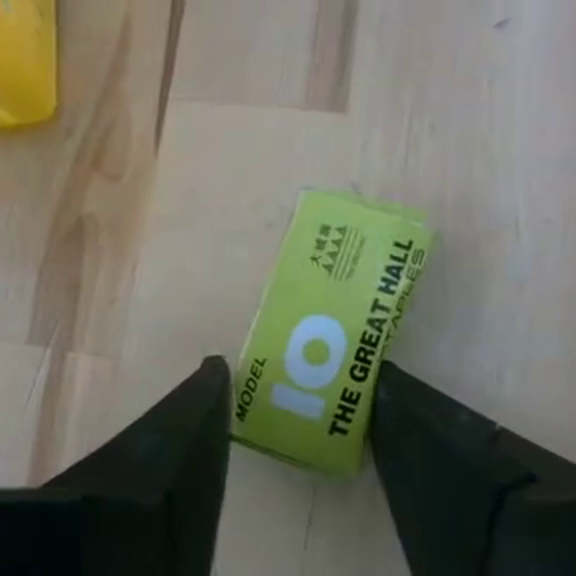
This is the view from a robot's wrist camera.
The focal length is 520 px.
What's the end-to-end length of the lime-green staple box at (x=356, y=247)? Measure in cm. Leave out the unit.
Answer:
5.1
How wide should I open the fingers to get around the lime-green staple box at (x=356, y=247)? Measure in cm. Leave out the unit.
Answer:
2.5
What distance is the lime-green staple box at (x=356, y=247) from the camera at? Measure in cm. Leave out the unit.
Answer:
9.8
